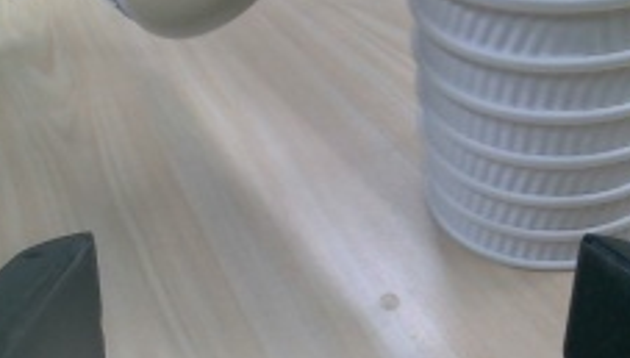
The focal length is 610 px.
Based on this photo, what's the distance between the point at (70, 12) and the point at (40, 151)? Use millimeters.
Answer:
Approximately 138 mm.
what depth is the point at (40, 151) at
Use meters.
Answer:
Approximately 0.285 m.
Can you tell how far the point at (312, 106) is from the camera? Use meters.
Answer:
Approximately 0.268 m.
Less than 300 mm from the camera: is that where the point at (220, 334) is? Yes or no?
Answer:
Yes.
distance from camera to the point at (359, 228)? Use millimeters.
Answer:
Approximately 214 mm.
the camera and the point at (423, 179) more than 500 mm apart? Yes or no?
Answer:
No.
